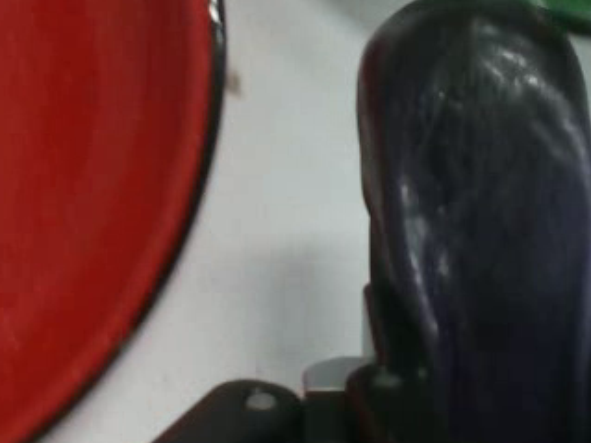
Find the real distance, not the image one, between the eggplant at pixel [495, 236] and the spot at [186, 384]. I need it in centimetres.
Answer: 16.0
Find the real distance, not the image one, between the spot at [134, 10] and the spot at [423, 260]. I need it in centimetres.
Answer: 16.7
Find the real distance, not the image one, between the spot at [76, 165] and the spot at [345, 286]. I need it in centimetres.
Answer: 8.0
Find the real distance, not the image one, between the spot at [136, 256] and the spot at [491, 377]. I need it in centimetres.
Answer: 13.6
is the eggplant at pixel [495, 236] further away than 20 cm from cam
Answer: No
